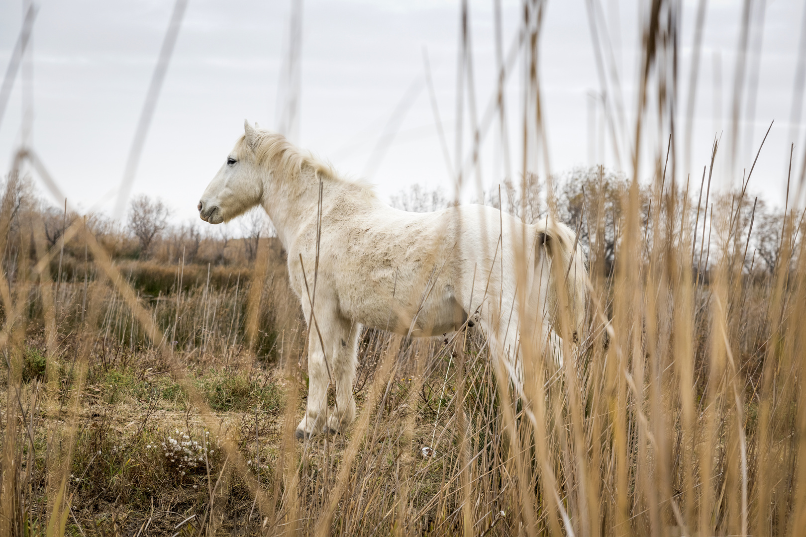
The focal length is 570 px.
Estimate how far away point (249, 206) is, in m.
4.16
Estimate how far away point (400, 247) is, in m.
3.15
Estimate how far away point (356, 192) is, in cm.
367.8
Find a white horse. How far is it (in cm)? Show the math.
Pixel: (395, 267)
Edges: (198, 206), (582, 319)
Span in pixels = √((582 - 198)² + (319 - 206)²) = 400 px
True span ≈ 225.0 cm
Depth = focal length · true span / span in pixels = 570 · 225.0 / 400 = 320.6 cm
